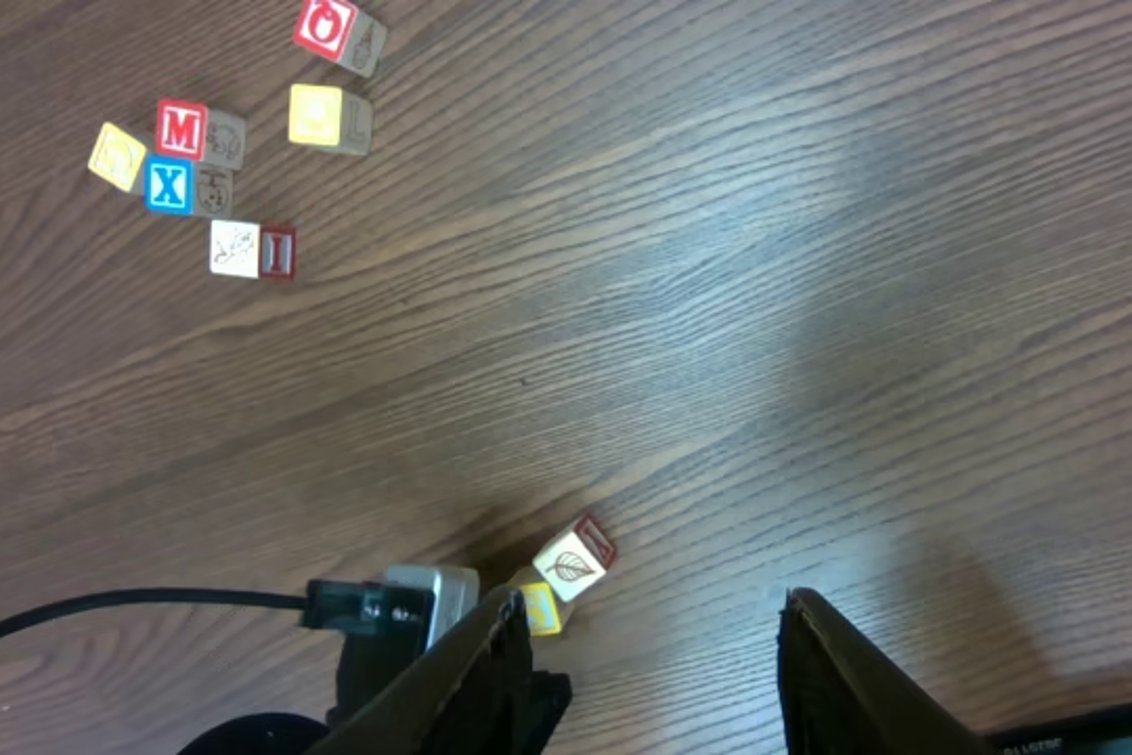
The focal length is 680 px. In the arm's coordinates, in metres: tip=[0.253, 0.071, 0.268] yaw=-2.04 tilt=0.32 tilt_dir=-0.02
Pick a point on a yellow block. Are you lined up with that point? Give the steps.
Yellow block: pixel (118, 149)
Where the gripper would land: (726, 369)
Offset right in the picture: about -0.345 m
Offset up in the picture: about 0.120 m
Picture right, in the arm's axes = (cos(yaw), sin(yaw)) = (cos(-2.04), sin(-2.04)) = (-0.452, -0.892)
Picture up, in the arm's axes = (-sin(yaw), cos(yaw)) = (0.892, -0.452)
Move = offset right * picture right + offset up * picture up = -0.345 * (-0.452, -0.892) + 0.120 * (0.892, -0.452) = (0.263, 0.253) m
New position = tip + move = (0.253, 0.071) + (0.263, 0.253) = (0.516, 0.324) m
Distance to move = sqrt(0.263^2 + 0.253^2) = 0.365 m
Lined up (within 0.02 m)? 0.365 >= 0.02, so no
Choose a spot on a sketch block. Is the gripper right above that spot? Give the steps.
Sketch block: pixel (328, 112)
Where the gripper would land: (726, 369)
Offset right in the picture: about -0.212 m
Offset up in the picture: about 0.135 m
Picture right, in the arm's axes = (cos(yaw), sin(yaw)) = (cos(-2.04), sin(-2.04)) = (-0.452, -0.892)
Picture up, in the arm's axes = (-sin(yaw), cos(yaw)) = (0.892, -0.452)
Move = offset right * picture right + offset up * picture up = -0.212 * (-0.452, -0.892) + 0.135 * (0.892, -0.452) = (0.216, 0.128) m
New position = tip + move = (0.253, 0.071) + (0.216, 0.128) = (0.469, 0.199) m
Distance to move = sqrt(0.216^2 + 0.128^2) = 0.251 m
Lined up (within 0.02 m)? 0.251 >= 0.02, so no
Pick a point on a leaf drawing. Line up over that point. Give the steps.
Leaf drawing: pixel (569, 567)
Where the gripper would land: (726, 369)
Offset right in the picture: about -0.081 m
Offset up in the picture: about -0.106 m
Picture right, in the arm's axes = (cos(yaw), sin(yaw)) = (cos(-2.04), sin(-2.04)) = (-0.452, -0.892)
Picture up, in the arm's axes = (-sin(yaw), cos(yaw)) = (0.892, -0.452)
Move = offset right * picture right + offset up * picture up = -0.081 * (-0.452, -0.892) + (-0.106) * (0.892, -0.452) = (-0.058, 0.120) m
New position = tip + move = (0.253, 0.071) + (-0.058, 0.120) = (0.195, 0.191) m
Distance to move = sqrt((-0.058)^2 + 0.120^2) = 0.133 m
Lined up to begin with (within 0.02 m)? 0.133 >= 0.02, so no
